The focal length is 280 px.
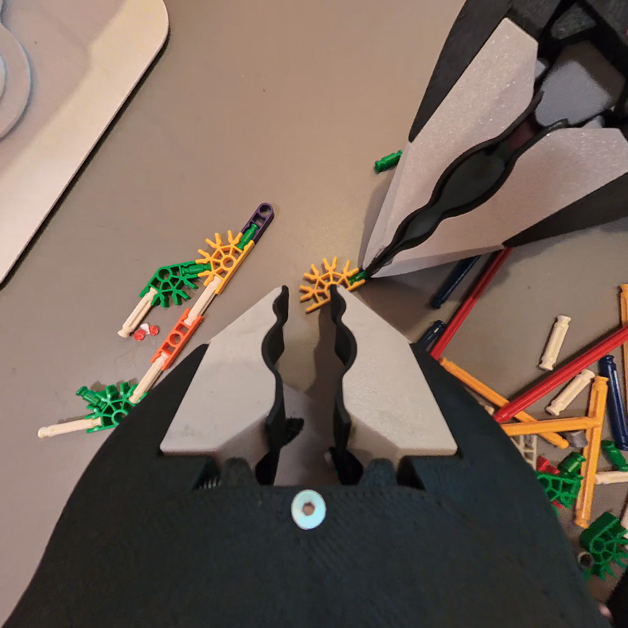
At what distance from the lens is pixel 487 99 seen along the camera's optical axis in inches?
3.87

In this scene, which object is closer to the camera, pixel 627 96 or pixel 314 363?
pixel 627 96

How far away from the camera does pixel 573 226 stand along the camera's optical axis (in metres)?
0.10

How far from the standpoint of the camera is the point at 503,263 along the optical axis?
171 millimetres

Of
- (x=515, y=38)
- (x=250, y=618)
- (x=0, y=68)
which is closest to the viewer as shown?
(x=250, y=618)

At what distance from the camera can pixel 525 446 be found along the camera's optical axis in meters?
0.16

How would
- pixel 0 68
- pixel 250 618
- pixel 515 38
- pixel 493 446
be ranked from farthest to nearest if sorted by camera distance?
pixel 0 68
pixel 515 38
pixel 493 446
pixel 250 618

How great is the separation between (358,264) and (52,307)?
7.29 inches

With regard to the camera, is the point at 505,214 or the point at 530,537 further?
the point at 505,214

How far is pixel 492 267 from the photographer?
0.545ft

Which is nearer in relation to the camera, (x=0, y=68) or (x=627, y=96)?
(x=627, y=96)

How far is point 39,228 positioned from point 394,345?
21.5 cm

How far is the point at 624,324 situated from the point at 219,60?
295 mm

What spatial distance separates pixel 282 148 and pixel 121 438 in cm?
17.3

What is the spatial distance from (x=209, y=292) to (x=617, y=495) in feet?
0.88

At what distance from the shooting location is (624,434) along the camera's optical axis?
16.1 centimetres

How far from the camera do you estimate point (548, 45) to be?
0.09m

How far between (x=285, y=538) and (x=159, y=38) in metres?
0.26

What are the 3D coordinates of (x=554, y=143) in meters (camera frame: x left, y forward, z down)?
(-0.080, 0.094, -0.057)

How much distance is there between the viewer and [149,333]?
6.44 inches

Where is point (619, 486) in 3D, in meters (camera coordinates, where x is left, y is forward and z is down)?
(-0.181, 0.164, 0.103)

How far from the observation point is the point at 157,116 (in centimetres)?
17.2

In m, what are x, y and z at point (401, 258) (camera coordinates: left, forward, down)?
(-0.043, 0.136, -0.027)
